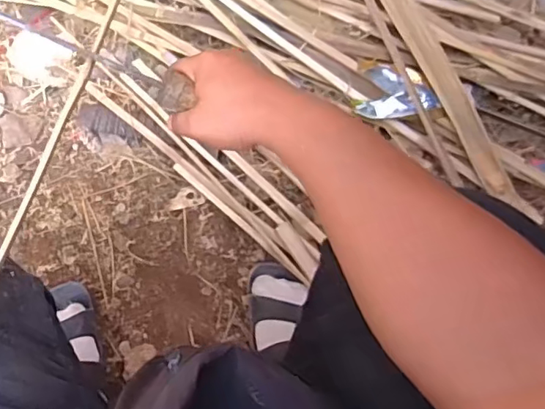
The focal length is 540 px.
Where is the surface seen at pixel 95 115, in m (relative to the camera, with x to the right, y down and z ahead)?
(-0.287, -0.144, 0.823)

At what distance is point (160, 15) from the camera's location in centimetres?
84.9

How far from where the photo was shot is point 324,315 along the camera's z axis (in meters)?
0.453

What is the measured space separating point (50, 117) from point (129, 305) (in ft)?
1.084

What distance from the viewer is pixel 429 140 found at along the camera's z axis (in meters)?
0.850

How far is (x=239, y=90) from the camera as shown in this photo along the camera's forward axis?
16.22 inches

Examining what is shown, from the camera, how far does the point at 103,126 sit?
32.59 inches

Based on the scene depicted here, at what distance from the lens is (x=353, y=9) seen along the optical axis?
2.910 feet

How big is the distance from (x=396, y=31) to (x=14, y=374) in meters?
0.736

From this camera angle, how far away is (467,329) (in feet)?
1.137

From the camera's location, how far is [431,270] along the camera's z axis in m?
0.354

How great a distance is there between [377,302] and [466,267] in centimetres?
6.0

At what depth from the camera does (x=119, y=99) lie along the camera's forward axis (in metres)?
0.831

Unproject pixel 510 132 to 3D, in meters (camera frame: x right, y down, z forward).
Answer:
(0.356, -0.122, 0.945)

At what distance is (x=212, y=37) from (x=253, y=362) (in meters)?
0.657

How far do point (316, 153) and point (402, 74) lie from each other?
1.737ft

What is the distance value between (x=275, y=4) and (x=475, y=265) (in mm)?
667

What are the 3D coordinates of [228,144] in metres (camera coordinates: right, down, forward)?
(-0.036, -0.048, 0.424)
